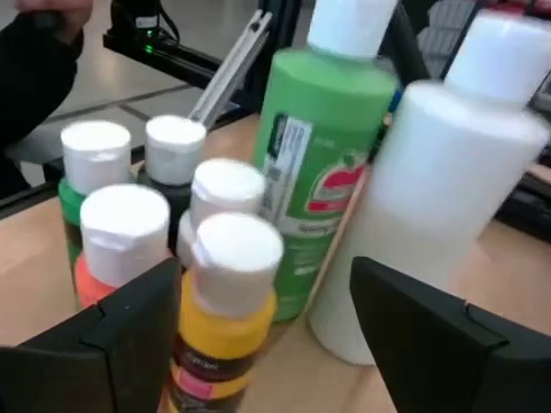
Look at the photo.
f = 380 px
- The direction from the white cap at pixel (226, 301) to the green bottle at pixel (326, 161) in the image: down or up?
= up
- If the white cap at pixel (226, 301) stays put, which way does the green bottle at pixel (326, 161) go to reach it, right or left?
= left
